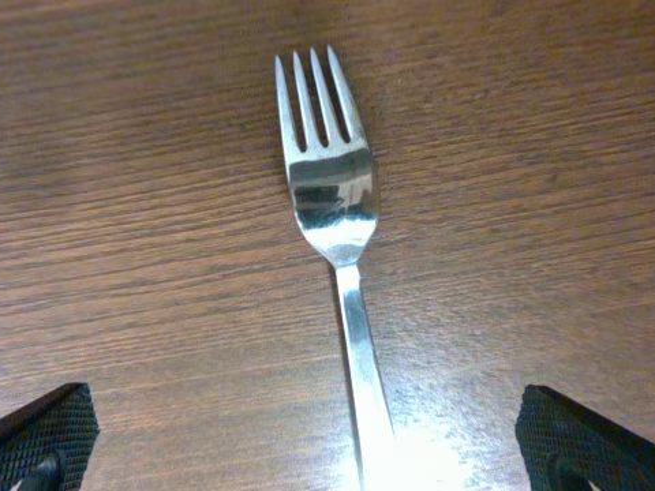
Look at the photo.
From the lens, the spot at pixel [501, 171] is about 154mm away.
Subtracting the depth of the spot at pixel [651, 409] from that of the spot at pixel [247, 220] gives -28mm.
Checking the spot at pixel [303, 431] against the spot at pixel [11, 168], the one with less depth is the spot at pixel [11, 168].
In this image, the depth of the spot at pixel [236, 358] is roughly 154mm.
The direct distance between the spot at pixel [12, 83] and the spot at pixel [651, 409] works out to 254mm.
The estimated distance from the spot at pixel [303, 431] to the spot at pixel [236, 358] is 37mm.
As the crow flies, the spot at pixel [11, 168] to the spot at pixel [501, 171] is 163mm.
